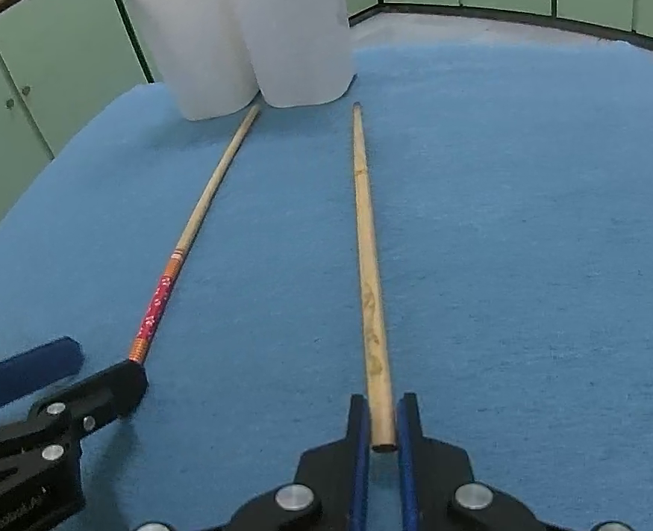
Which lies at the greater depth: point (184, 428) or point (591, 464)? point (184, 428)
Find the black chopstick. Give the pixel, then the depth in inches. Not in this picture.
Depth to the plain wooden chopstick, please. Use inches. 6.7
